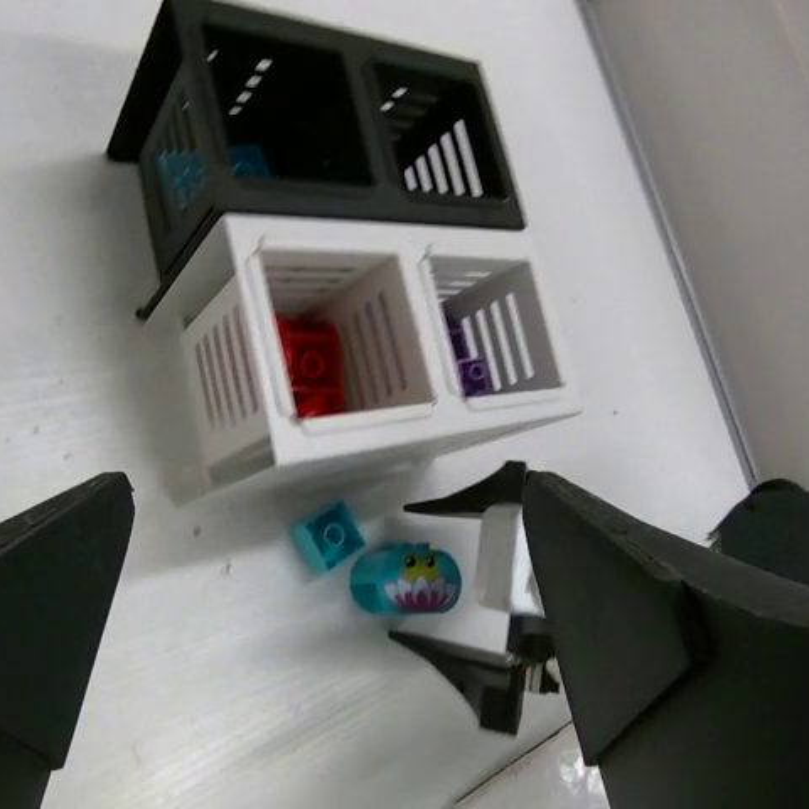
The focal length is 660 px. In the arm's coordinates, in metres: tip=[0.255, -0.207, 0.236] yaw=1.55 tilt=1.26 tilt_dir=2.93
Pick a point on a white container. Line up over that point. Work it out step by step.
White container: at (375, 278)
Spot straight below the gripper: (110, 568)
Error right in the image ≈ 0.090 m
Error up in the image ≈ 0.136 m
Image right, in the arm's axes = (cos(yaw), sin(yaw)) = (cos(1.55), sin(1.55)) = (0.021, 1.000)
Image up, in the arm's axes = (-sin(yaw), cos(yaw)) = (-1.000, 0.021)
Move = error right · image right + error up · image up = 0.090 · (0.021, 1.000) + 0.136 · (-1.000, 0.021) = (-0.134, 0.093) m
Goal = tip + move = (0.255, -0.207) + (-0.134, 0.093) = (0.121, -0.114) m
Length of the move = √((-0.134)² + 0.093²) = 0.163 m
Lined up already (within 0.02 m)? 0.163 ≥ 0.02, so no
